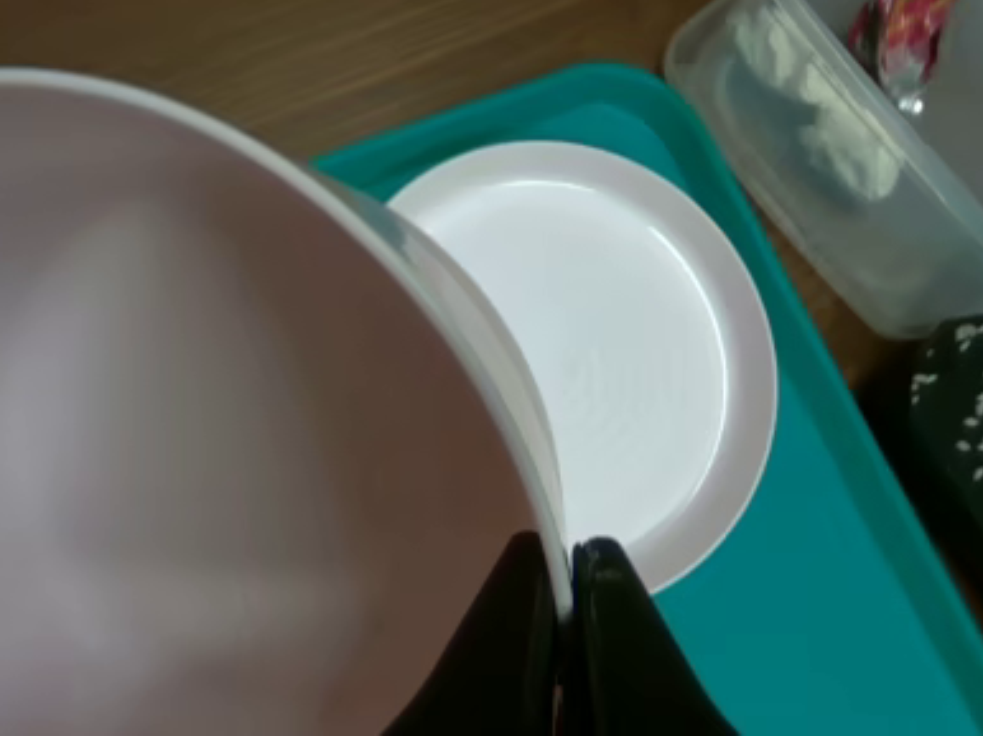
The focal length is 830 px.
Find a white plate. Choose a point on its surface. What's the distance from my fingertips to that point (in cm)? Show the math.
Where the fingertips would meet: at (556, 573), depth ≈ 9.5 cm
White plate: at (599, 261), depth ≈ 35.6 cm
Forward = object depth - fingertip depth = 35.6 - 9.5 = 26.1 cm
Right of the fingertips ≈ 1.6 cm
Down from the fingertips ≈ -4.2 cm
Distance = √(forward² + right² + down²) = √(26.1² + 1.6² + (-4.2)²) = 26.5 cm
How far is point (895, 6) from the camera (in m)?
0.394
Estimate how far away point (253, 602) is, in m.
0.130
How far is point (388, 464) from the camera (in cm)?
12.9
